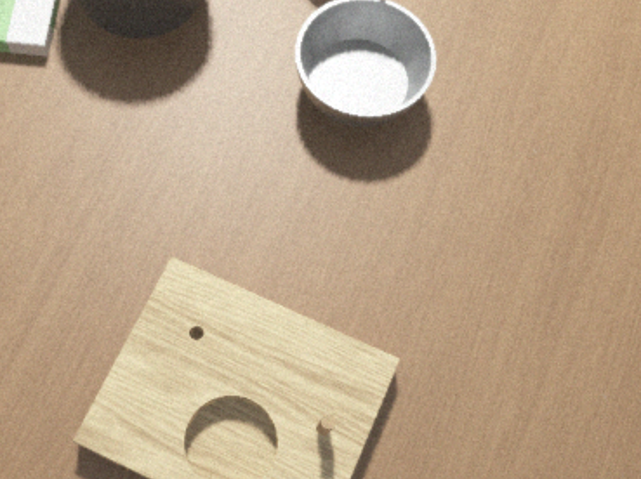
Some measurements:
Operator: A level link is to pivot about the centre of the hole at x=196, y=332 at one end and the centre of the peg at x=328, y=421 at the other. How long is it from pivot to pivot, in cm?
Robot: 9.1 centimetres.
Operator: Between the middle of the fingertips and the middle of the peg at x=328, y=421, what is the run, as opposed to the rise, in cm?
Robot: 8.5 centimetres.
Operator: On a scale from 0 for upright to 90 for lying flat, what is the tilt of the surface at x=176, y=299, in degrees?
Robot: 90 deg.
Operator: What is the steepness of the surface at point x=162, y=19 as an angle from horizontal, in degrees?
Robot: 82 deg.
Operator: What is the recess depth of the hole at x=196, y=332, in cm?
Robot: 1.1 centimetres.
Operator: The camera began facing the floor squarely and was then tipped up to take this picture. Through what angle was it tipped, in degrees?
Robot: 23 deg.
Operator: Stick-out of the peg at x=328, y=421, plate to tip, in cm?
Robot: 2.5 centimetres.
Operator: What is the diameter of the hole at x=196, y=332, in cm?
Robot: 0.9 centimetres.
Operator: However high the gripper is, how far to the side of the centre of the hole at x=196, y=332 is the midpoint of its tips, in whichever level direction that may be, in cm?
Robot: 13.1 centimetres.
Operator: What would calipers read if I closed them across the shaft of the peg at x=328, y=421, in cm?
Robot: 0.8 centimetres.
